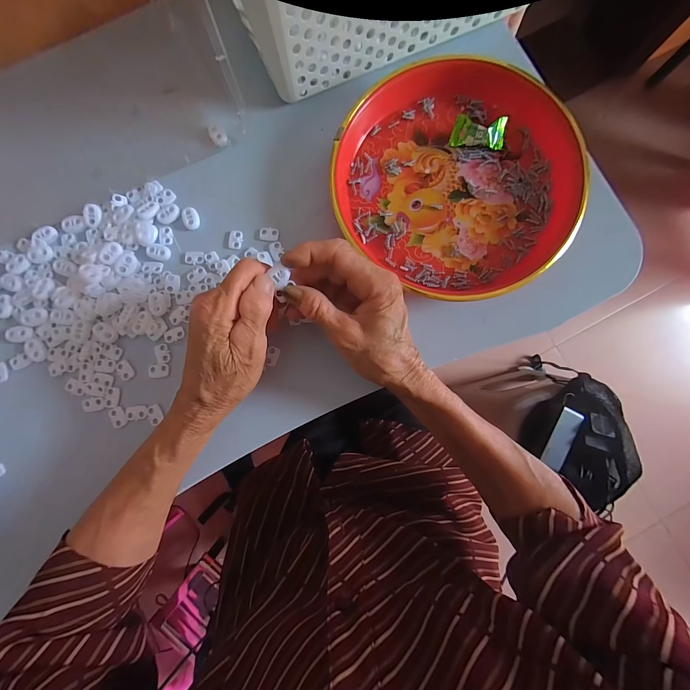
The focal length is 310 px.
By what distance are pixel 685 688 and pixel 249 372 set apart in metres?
0.302

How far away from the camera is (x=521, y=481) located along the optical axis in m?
0.247

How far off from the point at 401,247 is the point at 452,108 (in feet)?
0.488

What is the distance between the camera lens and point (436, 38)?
0.300 metres

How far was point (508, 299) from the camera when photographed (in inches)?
17.17

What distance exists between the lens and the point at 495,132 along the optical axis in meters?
0.289

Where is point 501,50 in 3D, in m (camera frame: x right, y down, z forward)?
(0.160, -0.301, 0.317)

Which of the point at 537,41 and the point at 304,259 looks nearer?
the point at 304,259

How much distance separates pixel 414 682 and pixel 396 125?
433 mm

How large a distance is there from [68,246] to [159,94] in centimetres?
17.8

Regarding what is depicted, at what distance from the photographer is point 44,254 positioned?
293 millimetres

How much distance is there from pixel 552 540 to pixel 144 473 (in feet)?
1.037

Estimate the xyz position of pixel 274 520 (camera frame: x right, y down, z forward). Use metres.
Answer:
(-0.084, 0.208, 0.367)

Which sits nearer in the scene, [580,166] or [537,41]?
[580,166]

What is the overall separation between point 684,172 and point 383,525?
155.5 centimetres

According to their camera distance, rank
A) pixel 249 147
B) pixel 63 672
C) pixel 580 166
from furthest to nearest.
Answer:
1. pixel 249 147
2. pixel 580 166
3. pixel 63 672

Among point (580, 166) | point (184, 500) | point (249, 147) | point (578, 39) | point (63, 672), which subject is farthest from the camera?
point (578, 39)

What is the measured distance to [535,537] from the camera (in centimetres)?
24.9

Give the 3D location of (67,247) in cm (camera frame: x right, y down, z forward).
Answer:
(-26.5, -9.3, 29.7)

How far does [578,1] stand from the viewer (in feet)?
3.904

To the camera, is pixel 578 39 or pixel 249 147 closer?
pixel 249 147

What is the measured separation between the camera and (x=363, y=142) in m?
0.302

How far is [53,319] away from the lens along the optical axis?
0.285 meters
